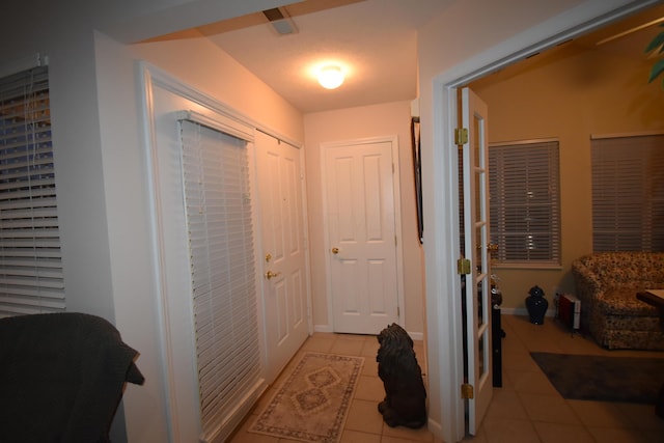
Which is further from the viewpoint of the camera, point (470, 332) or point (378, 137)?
point (378, 137)

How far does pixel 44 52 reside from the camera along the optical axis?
1249 mm

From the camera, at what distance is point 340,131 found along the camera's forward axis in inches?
124

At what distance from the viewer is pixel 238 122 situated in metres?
2.03

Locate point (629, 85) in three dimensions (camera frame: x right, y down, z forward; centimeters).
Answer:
(338, -155, 319)

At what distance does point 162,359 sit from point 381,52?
2319mm

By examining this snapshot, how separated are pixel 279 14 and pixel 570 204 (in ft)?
12.6

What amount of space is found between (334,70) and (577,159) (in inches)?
127

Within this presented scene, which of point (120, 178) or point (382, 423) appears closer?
point (120, 178)

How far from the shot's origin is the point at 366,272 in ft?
10.4

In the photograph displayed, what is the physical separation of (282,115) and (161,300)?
6.52ft

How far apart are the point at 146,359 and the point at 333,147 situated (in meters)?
2.53

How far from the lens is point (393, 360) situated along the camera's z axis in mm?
1819

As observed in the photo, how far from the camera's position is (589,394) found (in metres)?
2.07

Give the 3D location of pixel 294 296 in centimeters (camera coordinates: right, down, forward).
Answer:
(-39, 76, 286)

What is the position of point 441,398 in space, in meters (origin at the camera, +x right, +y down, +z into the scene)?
(0.66, 1.08, 1.70)

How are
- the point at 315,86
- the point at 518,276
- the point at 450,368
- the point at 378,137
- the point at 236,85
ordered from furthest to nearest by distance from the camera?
the point at 518,276
the point at 378,137
the point at 315,86
the point at 236,85
the point at 450,368

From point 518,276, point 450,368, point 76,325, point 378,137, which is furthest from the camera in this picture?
point 518,276

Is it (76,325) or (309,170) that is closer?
(76,325)

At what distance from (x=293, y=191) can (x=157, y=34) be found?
1.79 metres

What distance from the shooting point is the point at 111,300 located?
3.89ft

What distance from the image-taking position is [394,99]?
294cm

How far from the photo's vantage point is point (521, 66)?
132 inches
